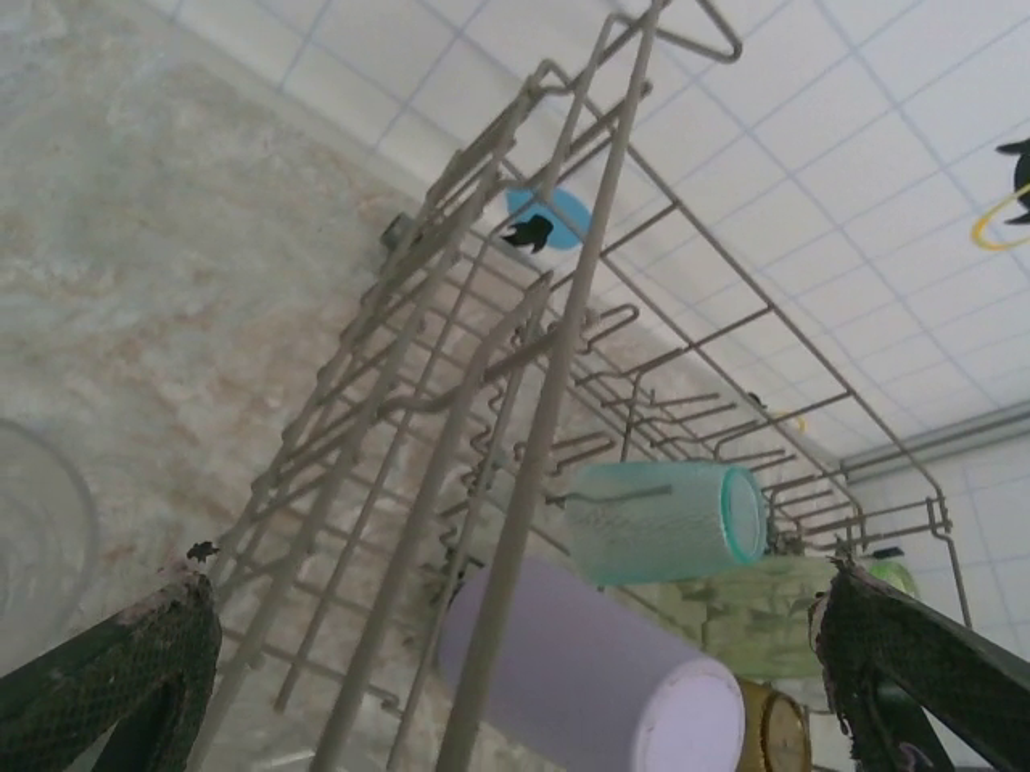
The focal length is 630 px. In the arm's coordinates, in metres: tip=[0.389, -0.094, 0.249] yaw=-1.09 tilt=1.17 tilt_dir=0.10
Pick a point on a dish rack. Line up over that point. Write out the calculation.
Dish rack: at (395, 443)
Spot straight below the gripper: (126, 704)
Offset right in the image ≈ 0.105 m
Offset up in the image ≈ 0.148 m
Image right, in the arm's axes = (cos(yaw), sin(yaw)) = (cos(-1.09), sin(-1.09)) = (0.462, -0.887)
Image up, in the arm's axes = (-sin(yaw), cos(yaw)) = (0.887, 0.462)
Move = offset right * image right + offset up * image up = 0.105 * (0.462, -0.887) + 0.148 * (0.887, 0.462) = (0.180, -0.025) m
Target = tip + move = (0.389, -0.094) + (0.180, -0.025) = (0.569, -0.119) m
Length of the move = sqrt(0.180^2 + (-0.025)^2) = 0.182 m
Lined up before the move (within 0.02 m)? 0.182 >= 0.02, so no
